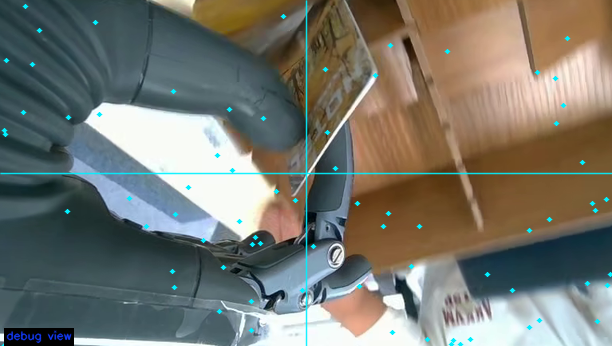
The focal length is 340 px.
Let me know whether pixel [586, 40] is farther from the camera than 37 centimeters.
no

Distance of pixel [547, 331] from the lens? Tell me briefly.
Roughly 63.2 centimeters from the viewpoint.

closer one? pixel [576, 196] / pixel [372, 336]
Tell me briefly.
Should be pixel [576, 196].

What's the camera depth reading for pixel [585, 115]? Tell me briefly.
21.0 centimeters, roughly.

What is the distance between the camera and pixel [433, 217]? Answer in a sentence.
It's 22.8 centimeters away.

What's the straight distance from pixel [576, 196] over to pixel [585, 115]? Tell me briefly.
Estimated: 5.4 centimeters.

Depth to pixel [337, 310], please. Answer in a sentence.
I'd estimate 64.3 centimeters.

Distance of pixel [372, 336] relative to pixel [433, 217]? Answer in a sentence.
It comes to 53.2 centimeters.

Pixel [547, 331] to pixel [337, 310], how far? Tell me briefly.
Around 39.8 centimeters.

